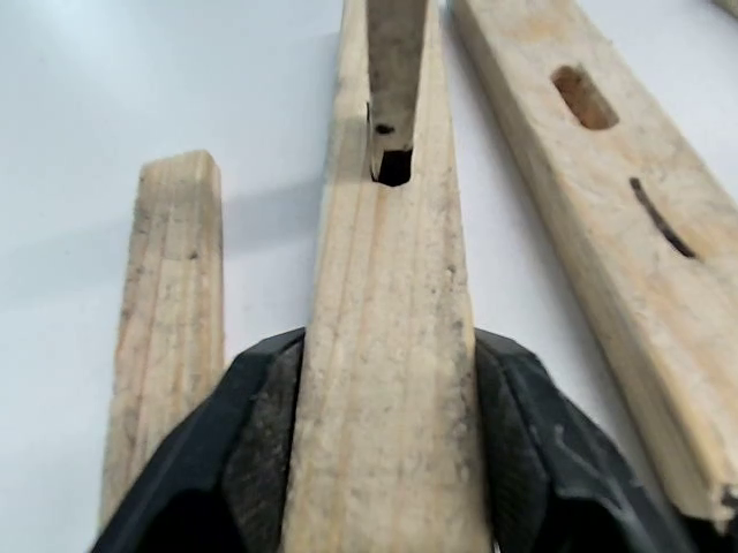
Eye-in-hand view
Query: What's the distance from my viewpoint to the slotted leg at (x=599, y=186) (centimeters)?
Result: Its depth is about 9.8 centimetres.
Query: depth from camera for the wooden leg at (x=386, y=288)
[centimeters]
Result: It's about 8.7 centimetres away.
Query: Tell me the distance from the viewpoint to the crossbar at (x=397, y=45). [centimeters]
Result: That's 6.4 centimetres.
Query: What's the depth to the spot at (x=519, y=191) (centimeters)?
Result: I'd estimate 12.1 centimetres.
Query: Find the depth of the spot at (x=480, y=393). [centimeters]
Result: Close to 7.8 centimetres.
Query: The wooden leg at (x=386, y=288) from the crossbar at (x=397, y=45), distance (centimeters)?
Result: Approximately 4.9 centimetres.
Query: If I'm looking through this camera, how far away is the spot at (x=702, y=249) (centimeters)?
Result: Around 8.7 centimetres.
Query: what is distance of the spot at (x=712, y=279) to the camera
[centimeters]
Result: Roughly 8.3 centimetres from the viewpoint.
